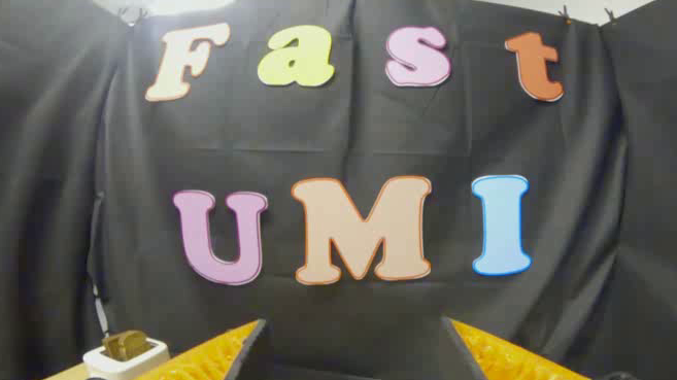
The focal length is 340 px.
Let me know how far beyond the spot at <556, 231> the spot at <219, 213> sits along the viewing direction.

around 15.3 cm

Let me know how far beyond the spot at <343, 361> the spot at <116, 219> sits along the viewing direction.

around 17.8 cm

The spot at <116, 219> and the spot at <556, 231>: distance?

around 138.2 cm

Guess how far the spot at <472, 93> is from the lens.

around 87.1 cm

